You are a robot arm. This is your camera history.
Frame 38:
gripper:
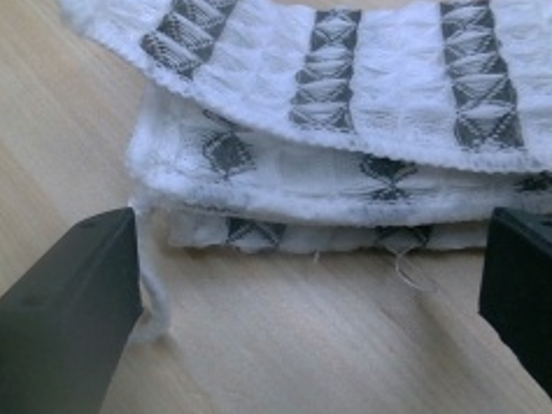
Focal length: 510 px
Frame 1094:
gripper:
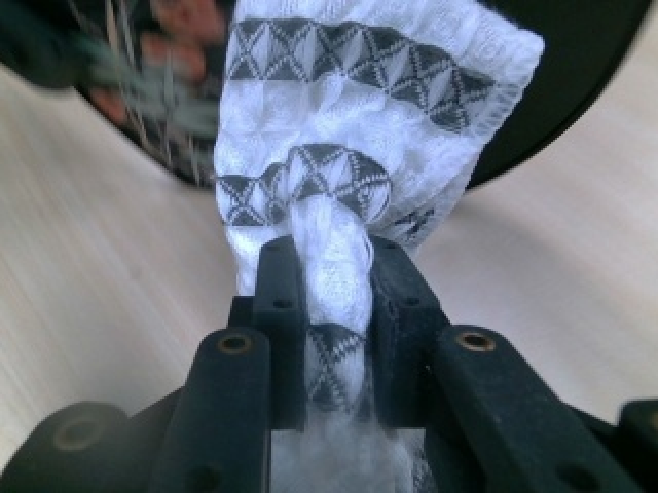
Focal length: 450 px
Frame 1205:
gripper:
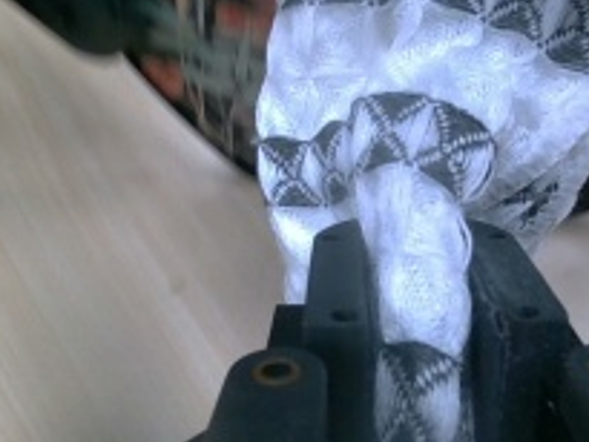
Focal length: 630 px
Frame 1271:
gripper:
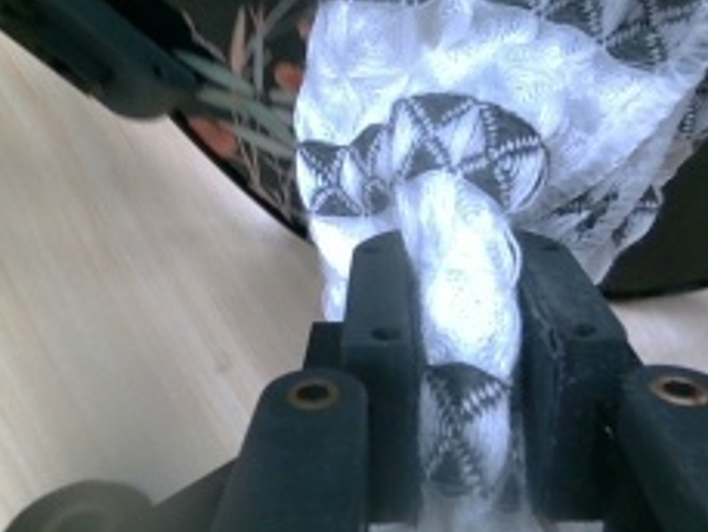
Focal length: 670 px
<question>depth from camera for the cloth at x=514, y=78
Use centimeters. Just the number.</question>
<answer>9.6</answer>
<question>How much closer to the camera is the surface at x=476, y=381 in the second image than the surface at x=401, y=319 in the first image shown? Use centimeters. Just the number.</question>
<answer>5.5</answer>
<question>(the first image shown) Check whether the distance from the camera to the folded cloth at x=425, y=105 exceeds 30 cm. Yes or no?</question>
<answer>No.</answer>
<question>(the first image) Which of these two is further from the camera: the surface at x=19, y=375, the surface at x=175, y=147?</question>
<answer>surface at x=175, y=147</answer>
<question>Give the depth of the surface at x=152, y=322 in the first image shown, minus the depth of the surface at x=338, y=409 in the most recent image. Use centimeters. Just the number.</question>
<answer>4.6</answer>
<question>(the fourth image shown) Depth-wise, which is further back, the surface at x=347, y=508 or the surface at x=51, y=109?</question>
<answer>surface at x=51, y=109</answer>
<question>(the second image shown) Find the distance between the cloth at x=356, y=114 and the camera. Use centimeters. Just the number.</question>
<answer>10.1</answer>
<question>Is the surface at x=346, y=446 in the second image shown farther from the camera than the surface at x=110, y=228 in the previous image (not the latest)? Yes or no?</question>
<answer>No.</answer>
